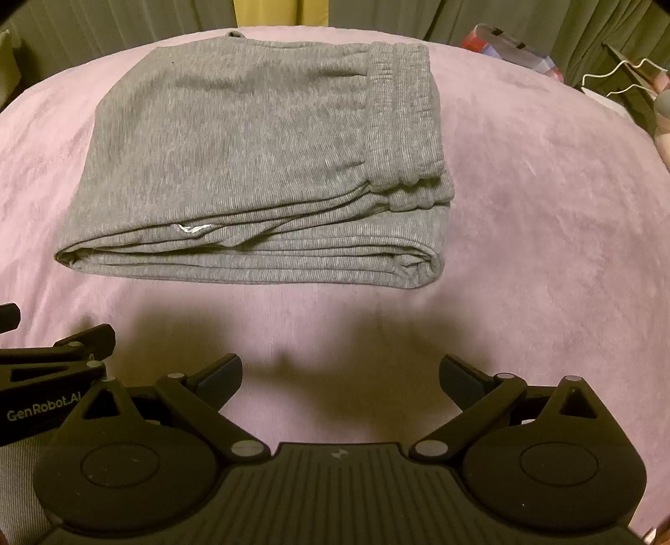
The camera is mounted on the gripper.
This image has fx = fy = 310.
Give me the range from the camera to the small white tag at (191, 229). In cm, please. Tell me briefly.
It's roughly 18.1 centimetres from the lens.
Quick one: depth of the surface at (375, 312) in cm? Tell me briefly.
The depth is 22.1 centimetres.
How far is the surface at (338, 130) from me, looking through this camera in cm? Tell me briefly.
Its depth is about 19.9 centimetres.
